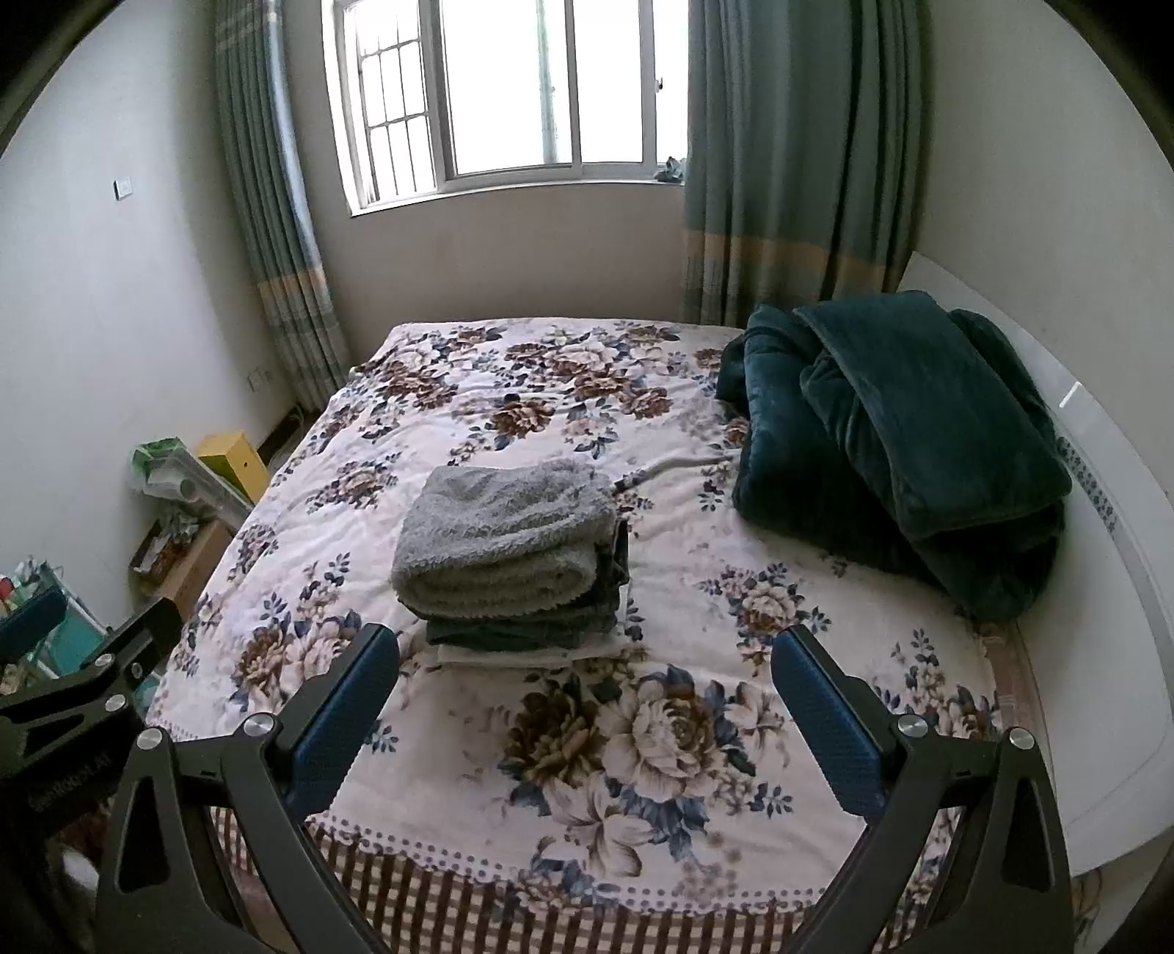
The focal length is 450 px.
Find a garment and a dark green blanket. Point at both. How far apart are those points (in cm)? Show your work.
Garment: at (491, 544), depth ≈ 58.1 cm
Dark green blanket: at (902, 442), depth ≈ 68.3 cm
Offset across the image ≈ 72.7 cm
Depth offset = 68.3 − 58.1 = 10.2 cm
Straight-line distance = √(offset across the image² + depth offset²) = √(72.7² + 10.2²) = 73.4 cm
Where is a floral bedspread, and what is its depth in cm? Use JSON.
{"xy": [650, 800], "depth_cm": 54.9}
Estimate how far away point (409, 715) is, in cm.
64.6
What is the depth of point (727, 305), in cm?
161.8
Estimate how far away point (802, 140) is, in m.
1.12
